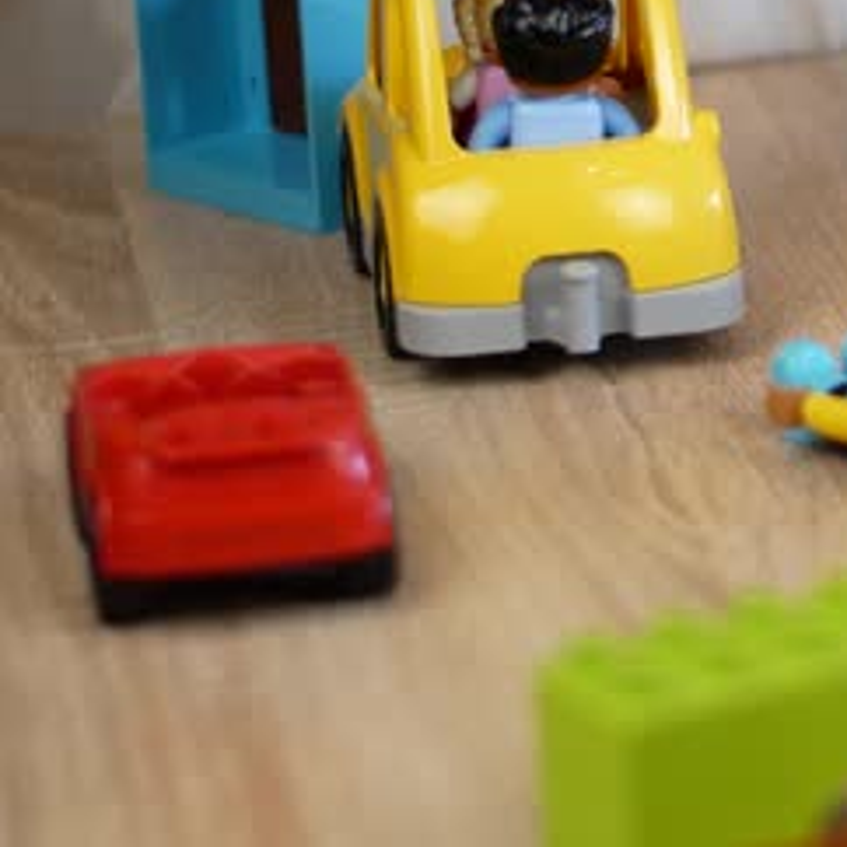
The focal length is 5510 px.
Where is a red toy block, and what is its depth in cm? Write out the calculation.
Pixel: (225, 474)
Edge pixels: (71, 470), (386, 477)
Size in pixels = √((386 - 71)² + (477 - 470)²) = 315 px
True size ≈ 6.1 cm
Distance from the camera = focal length × true size / size in pixels = 5510 × 6.1 / 315 = 106.7 cm
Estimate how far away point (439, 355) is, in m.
1.190
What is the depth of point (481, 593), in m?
1.085
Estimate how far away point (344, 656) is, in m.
1.061
